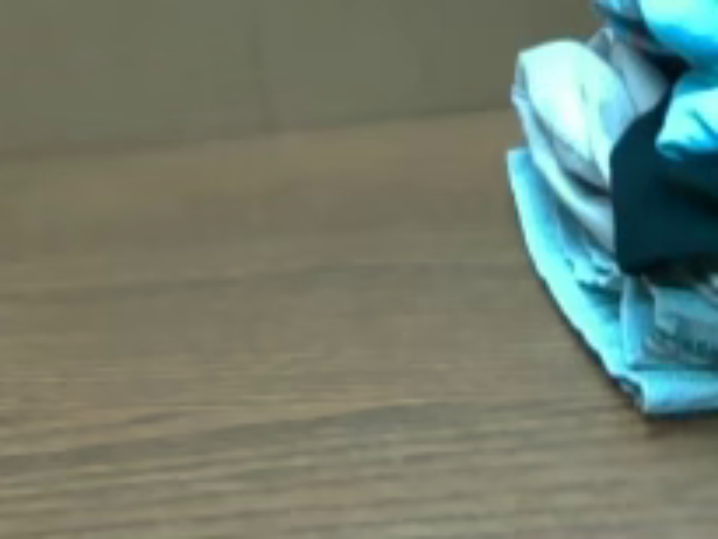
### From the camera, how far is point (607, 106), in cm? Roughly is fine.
43

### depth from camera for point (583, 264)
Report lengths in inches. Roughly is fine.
17

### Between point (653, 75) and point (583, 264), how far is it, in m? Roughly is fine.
0.08

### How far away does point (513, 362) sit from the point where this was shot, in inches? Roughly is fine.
17

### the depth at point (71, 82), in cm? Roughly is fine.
63

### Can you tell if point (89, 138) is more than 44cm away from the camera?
Yes.

